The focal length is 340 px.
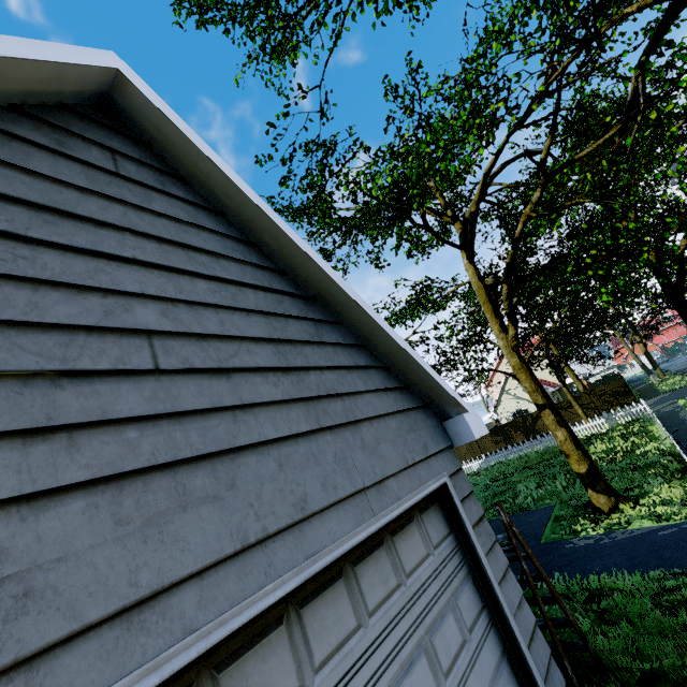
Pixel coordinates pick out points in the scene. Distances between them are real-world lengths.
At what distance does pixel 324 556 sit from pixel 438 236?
11.4 m

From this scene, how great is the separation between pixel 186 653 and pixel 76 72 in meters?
3.29

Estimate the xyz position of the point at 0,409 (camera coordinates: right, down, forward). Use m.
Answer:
(-1.33, 0.26, 1.33)

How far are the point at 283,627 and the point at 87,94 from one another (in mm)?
3623

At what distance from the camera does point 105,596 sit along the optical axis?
127 centimetres

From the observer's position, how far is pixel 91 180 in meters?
2.18

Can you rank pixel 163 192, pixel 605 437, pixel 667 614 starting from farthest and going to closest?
pixel 605 437 > pixel 667 614 > pixel 163 192

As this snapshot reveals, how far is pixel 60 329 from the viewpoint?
1636mm

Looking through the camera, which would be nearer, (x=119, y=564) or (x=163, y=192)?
(x=119, y=564)

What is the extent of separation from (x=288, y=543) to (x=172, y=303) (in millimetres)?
1584

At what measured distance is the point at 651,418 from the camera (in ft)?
64.7

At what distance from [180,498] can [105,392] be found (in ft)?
2.03

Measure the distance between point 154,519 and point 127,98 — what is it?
291 cm

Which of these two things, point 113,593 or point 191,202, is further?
point 191,202

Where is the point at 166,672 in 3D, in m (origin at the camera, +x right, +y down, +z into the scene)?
(-0.66, 1.22, 1.28)

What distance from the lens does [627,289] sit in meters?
10.2

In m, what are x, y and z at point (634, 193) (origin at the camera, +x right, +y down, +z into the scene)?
(5.82, -2.99, 6.86)

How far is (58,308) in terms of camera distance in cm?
166

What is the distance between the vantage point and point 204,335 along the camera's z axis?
87.4 inches

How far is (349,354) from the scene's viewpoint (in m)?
3.32

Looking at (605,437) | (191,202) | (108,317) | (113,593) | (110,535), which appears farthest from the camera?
(605,437)

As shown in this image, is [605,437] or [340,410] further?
[605,437]

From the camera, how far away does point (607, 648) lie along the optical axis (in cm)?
455
